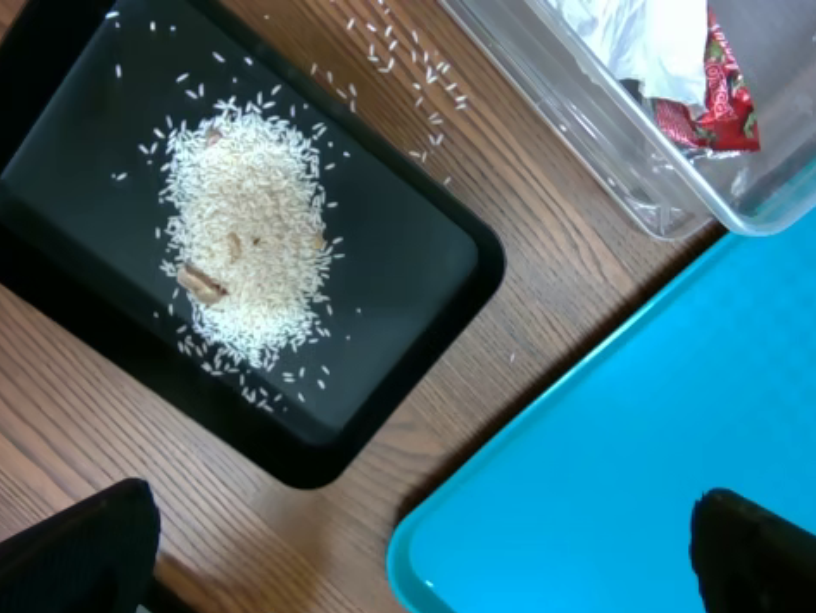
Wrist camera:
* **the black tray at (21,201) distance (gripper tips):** 343 mm
